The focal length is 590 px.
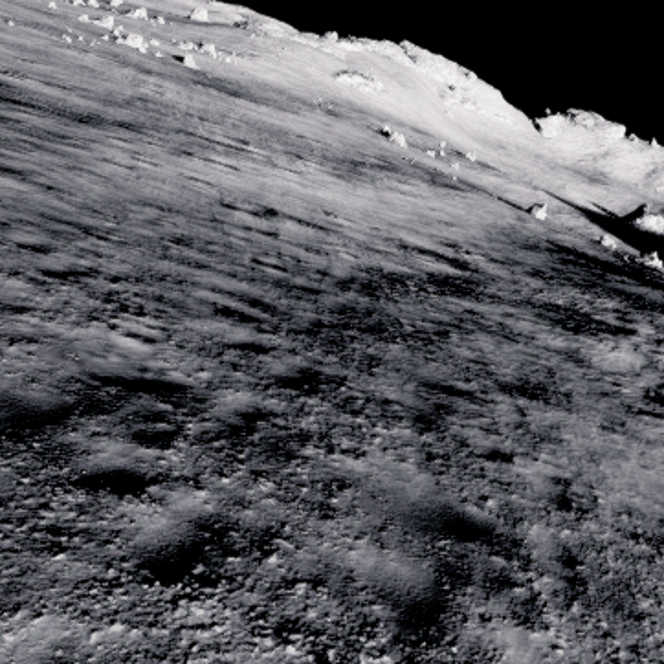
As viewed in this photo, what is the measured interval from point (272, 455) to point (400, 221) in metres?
20.9

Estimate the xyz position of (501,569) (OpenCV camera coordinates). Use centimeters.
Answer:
(181, 245, 682)

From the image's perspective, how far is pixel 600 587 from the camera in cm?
725

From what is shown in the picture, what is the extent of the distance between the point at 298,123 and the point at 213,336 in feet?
133

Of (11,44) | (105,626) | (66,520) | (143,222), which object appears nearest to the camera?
(105,626)

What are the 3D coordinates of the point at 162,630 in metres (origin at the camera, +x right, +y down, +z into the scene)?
(-1.19, 2.03, 4.53)

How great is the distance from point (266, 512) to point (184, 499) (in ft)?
2.71

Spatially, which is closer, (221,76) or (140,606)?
(140,606)

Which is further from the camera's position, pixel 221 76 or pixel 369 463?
pixel 221 76

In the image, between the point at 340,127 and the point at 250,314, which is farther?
the point at 340,127

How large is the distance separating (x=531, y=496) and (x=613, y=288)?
73.1 feet

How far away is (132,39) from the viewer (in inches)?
2174

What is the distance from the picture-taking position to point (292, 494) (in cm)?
659

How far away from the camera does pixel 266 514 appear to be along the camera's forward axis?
6.12 metres

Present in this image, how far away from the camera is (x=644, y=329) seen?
905 inches

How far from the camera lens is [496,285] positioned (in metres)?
21.6

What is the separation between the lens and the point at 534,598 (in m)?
6.57

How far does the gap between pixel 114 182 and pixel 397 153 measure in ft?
143

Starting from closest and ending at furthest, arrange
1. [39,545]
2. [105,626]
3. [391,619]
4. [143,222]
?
1. [105,626]
2. [39,545]
3. [391,619]
4. [143,222]

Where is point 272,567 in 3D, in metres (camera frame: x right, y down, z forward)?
(-0.52, 1.97, 5.50)

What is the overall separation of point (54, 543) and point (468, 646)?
3.55 metres

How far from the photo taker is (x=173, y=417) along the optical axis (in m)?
7.04

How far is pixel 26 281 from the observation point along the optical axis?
8.63 m
